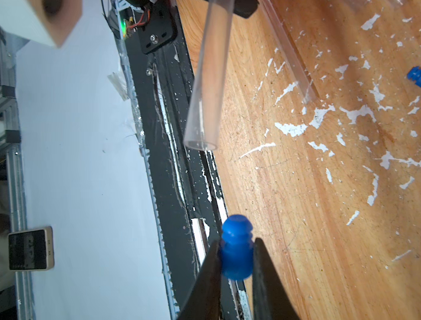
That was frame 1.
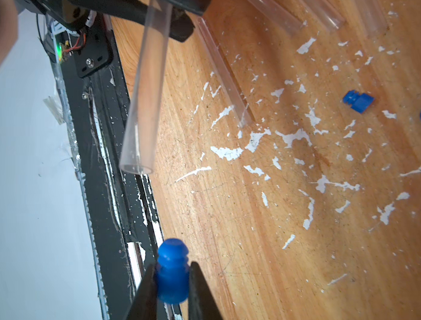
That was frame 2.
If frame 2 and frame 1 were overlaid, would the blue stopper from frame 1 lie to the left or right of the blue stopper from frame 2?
right
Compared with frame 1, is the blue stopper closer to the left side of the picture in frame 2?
yes
